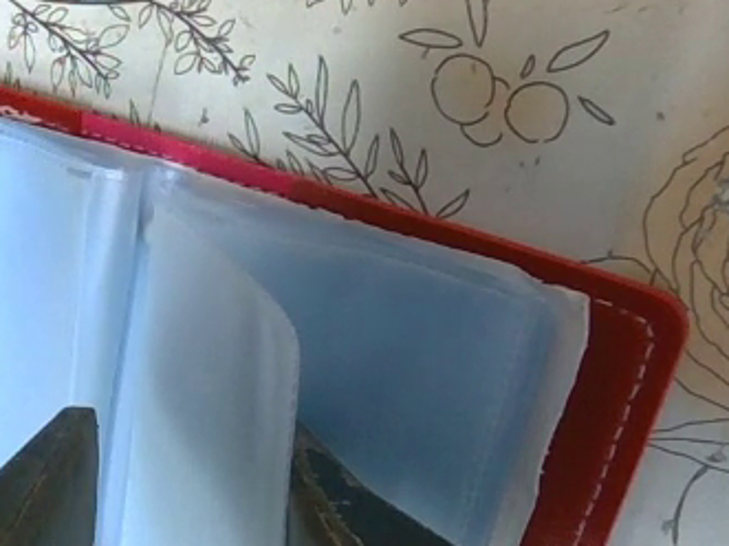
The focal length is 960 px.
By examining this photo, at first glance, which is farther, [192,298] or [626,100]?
[192,298]

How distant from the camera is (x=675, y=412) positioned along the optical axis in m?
0.133

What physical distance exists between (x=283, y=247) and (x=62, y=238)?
0.044 meters

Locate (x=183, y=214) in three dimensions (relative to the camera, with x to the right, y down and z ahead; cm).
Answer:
(-3.0, -1.0, 15.4)

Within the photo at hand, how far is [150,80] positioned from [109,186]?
0.062 feet

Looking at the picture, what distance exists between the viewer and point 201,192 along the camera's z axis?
0.155 m

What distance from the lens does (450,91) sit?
13.7 cm

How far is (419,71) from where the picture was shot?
0.139 meters

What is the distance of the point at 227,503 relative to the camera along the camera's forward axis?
0.150 m

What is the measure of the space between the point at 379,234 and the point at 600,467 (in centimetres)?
4.4

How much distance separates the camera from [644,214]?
130mm

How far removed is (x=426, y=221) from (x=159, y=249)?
4.4 centimetres

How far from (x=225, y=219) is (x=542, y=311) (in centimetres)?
5.0

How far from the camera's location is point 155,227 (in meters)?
0.156

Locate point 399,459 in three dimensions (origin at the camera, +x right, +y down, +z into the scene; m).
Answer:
(0.004, 0.027, 0.141)

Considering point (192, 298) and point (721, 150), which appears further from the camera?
point (192, 298)

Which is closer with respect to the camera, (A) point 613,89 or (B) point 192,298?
(A) point 613,89

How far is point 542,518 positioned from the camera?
0.142 meters

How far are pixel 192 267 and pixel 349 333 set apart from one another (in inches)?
1.10

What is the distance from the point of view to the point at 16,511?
0.092 m

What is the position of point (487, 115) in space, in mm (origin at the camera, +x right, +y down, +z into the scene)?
(16, -21, 136)
